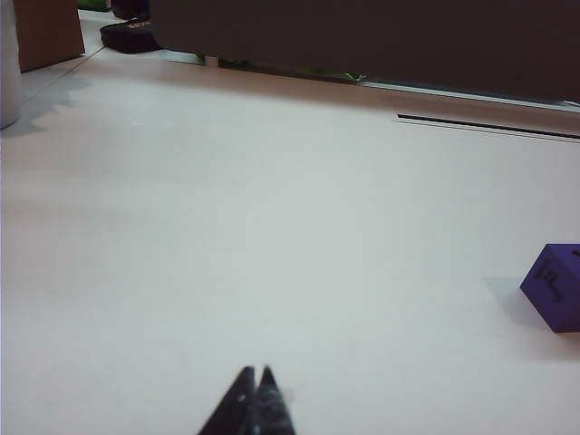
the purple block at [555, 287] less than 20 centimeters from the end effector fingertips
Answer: No
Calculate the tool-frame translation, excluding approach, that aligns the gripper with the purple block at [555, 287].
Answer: Right: 21.1 centimeters, down: 12.6 centimeters
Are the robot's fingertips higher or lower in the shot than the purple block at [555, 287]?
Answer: Lower
